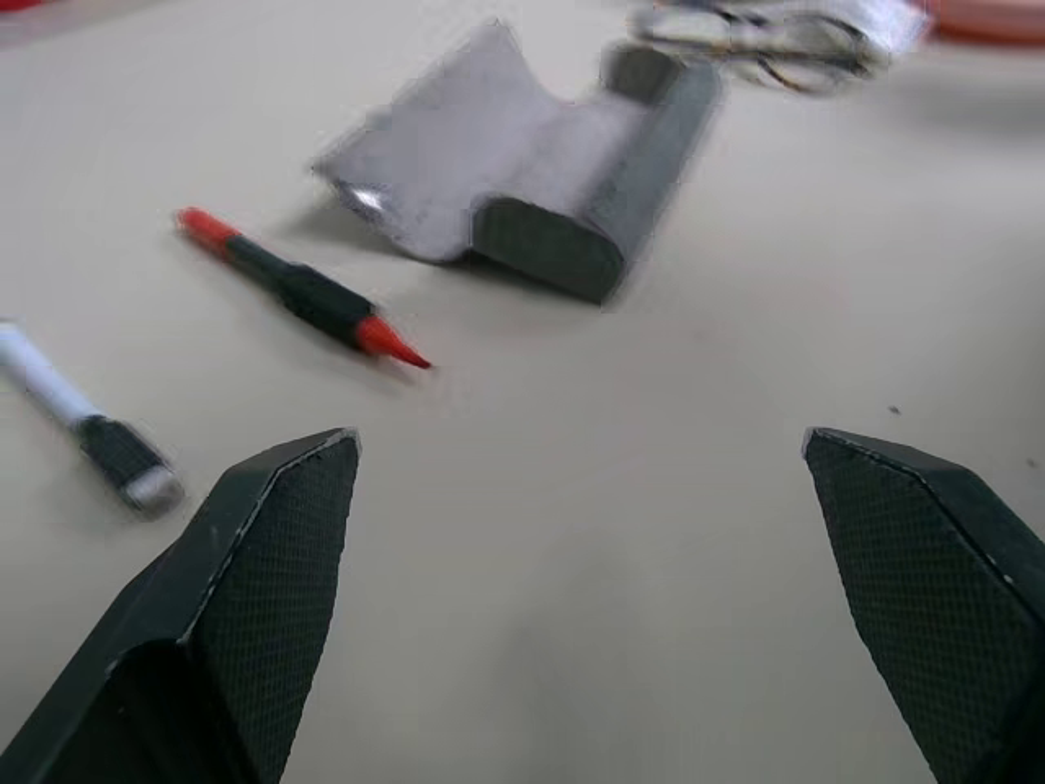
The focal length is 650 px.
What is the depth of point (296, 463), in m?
0.080
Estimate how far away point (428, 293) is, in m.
0.226
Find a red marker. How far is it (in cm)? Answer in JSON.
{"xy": [343, 314], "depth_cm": 20.5}
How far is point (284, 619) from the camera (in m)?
0.072
